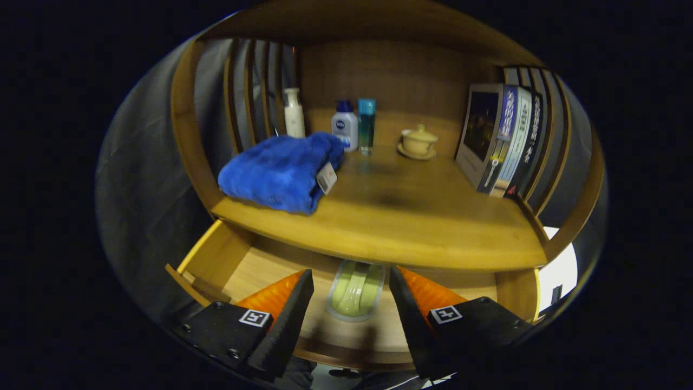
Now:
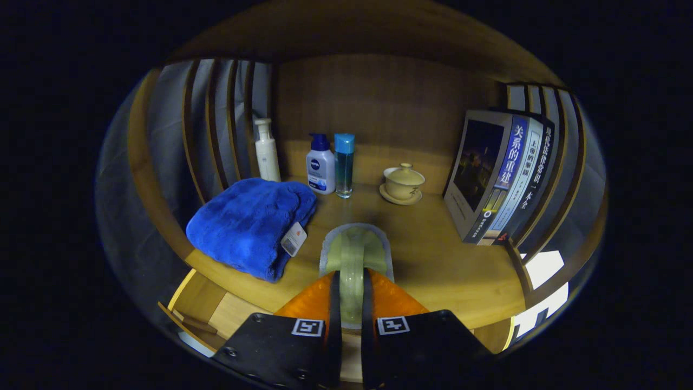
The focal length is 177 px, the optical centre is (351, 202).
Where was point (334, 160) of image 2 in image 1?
[358, 120]
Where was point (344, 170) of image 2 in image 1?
[366, 131]
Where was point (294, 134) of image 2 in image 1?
[318, 103]
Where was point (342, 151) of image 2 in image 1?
[365, 113]
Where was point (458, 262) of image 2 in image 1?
[475, 205]
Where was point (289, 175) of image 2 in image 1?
hidden
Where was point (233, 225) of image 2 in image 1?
[271, 163]
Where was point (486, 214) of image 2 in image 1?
[494, 163]
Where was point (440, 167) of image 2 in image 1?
[451, 132]
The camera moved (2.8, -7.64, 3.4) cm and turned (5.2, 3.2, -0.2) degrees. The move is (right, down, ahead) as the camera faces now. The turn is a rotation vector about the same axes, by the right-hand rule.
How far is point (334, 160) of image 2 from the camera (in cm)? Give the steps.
Same point in image 1: (358, 120)
Lens distortion: too large to triangulate
Depth by eye: about 33.3 cm
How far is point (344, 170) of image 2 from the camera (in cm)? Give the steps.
Same point in image 1: (366, 131)
Lens distortion: too large to triangulate
Depth by eye: about 33.0 cm
